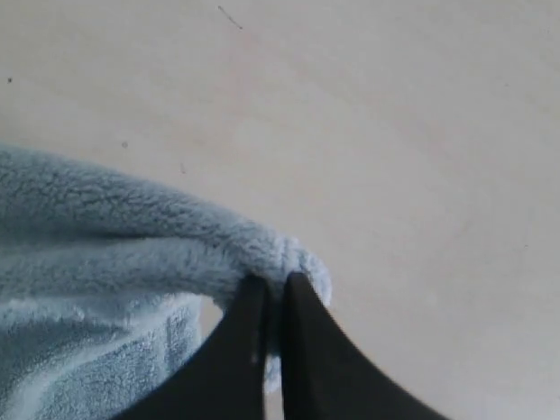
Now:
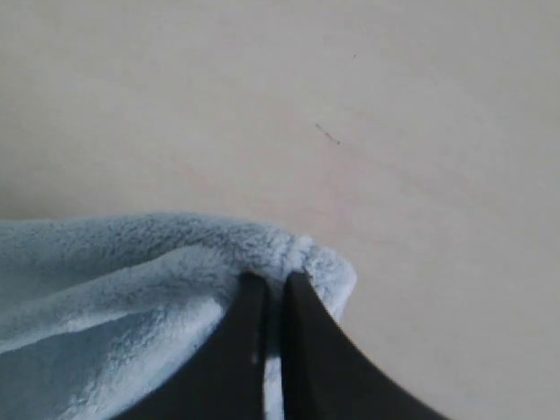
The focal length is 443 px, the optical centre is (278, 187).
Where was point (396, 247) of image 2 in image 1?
[289, 129]
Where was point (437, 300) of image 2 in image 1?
[321, 178]
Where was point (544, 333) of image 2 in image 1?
[402, 209]
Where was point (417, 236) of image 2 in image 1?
[308, 121]
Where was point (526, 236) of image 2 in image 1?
[396, 129]
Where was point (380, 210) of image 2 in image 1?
[277, 93]
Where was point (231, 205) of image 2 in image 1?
[126, 70]
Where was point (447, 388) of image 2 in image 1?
[324, 252]
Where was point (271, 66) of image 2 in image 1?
out of view
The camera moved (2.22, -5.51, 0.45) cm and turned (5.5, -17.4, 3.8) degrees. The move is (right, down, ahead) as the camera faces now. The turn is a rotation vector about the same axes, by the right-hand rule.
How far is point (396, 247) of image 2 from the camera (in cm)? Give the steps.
Same point in image 1: (289, 129)
Lens distortion: small
Without the rotation = (289, 129) rotated by (-5.5, 17.4, -3.8) degrees = (426, 165)
Shift in y = 165 - 247 = -82 px
Pixels from centre = 165 - 187 = -22 px
Depth = (focal length * move down - pixels from centre * move ahead) / shift = (443 * (-5.51) - (-22) * 0.45) / (-82) = (-2440.93 - (-9.9)) / (-82) = -2431.03 / (-82) = 29.6 cm
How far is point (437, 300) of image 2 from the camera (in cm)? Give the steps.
Same point in image 1: (321, 178)
Lens distortion: small
Without the rotation = (321, 178) rotated by (-5.5, 17.4, -3.8) degrees = (467, 214)
Shift in y = 214 - 300 = -86 px
Pixels from centre = 214 - 187 = 27 px
Depth = (focal length * move down - pixels from centre * move ahead) / shift = (443 * (-5.51) - 27 * 0.45) / (-86) = (-2440.93 - 12.15) / (-86) = -2453.08 / (-86) = 28.5 cm
